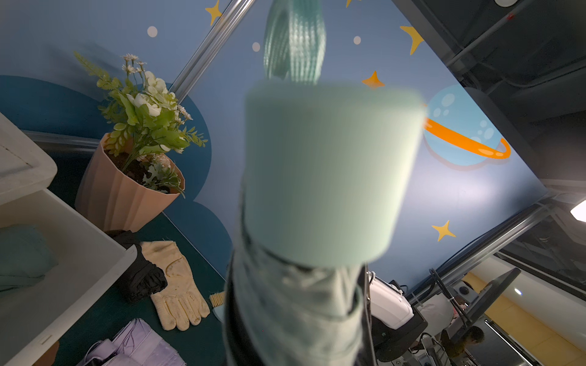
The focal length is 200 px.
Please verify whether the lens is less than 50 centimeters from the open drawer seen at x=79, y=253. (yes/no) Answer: yes
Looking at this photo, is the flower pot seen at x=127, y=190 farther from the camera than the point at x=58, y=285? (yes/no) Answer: yes
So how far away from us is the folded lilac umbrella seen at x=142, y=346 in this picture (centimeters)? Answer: In this image, the depth of the folded lilac umbrella seen at x=142, y=346 is roughly 37.5 centimeters.
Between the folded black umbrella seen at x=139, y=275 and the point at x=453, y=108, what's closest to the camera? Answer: Comparing the folded black umbrella seen at x=139, y=275 with the point at x=453, y=108, the nearer to the camera is the folded black umbrella seen at x=139, y=275.
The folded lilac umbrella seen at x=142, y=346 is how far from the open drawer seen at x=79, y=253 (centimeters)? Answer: The actual distance between the open drawer seen at x=79, y=253 and the folded lilac umbrella seen at x=142, y=346 is close to 22.7 centimeters.
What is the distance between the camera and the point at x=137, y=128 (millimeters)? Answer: From where the picture was taken, the point at x=137, y=128 is about 441 millimeters away.
